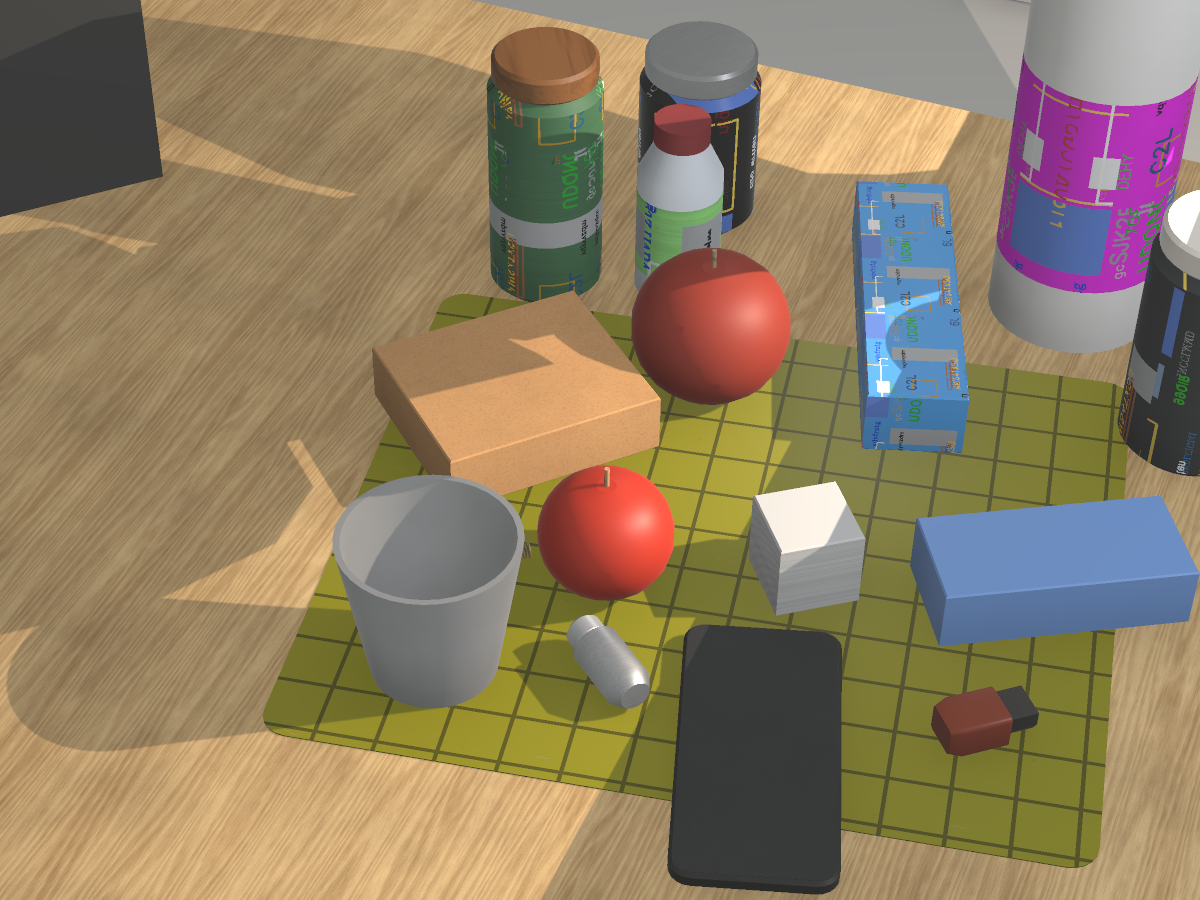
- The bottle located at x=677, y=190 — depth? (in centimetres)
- Around 127.1cm.
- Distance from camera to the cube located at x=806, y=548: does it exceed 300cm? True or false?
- false
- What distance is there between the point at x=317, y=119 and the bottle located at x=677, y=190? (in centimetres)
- Estimated: 28.8cm.
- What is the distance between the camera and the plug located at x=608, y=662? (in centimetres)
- Approximately 108.3cm.
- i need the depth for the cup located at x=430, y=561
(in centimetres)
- 111.3cm.
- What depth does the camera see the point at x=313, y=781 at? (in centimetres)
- I'd say 105.6cm.
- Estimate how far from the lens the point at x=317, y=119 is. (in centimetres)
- Maybe 145.7cm.
